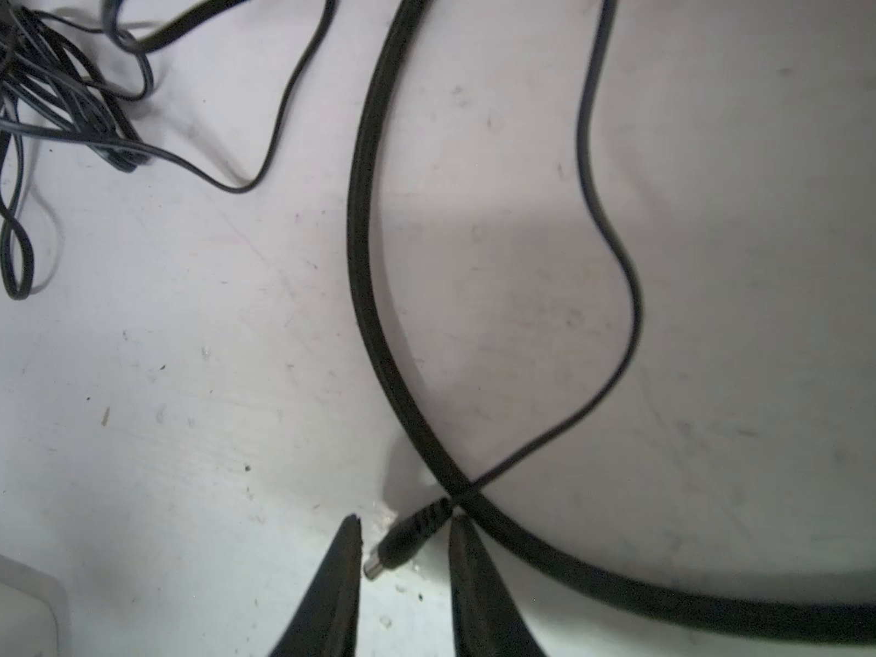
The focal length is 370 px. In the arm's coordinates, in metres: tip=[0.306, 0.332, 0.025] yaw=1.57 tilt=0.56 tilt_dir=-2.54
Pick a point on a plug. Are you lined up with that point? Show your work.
Plug: pixel (403, 541)
Going straight down, the gripper lands at: (412, 516)
Gap right in the image ≈ -0.002 m
Gap up in the image ≈ -0.006 m
Image right, in the arm's axes = (cos(yaw), sin(yaw)) = (cos(1.57), sin(1.57)) = (0.001, 1.000)
Image up, in the arm's axes = (-sin(yaw), cos(yaw)) = (-1.000, 0.001)
Move = gap right × image right + gap up × image up = -0.002 × (0.001, 1.000) + (-0.006) × (-1.000, 0.001) = (0.006, -0.002) m
Goal = tip + move = (0.306, 0.332) + (0.006, -0.002) = (0.312, 0.330) m
Length of the move = √(0.006² + (-0.002)²) = 0.006 m
Lined up (within 0.02 m)? 0.006 < 0.02, so yes
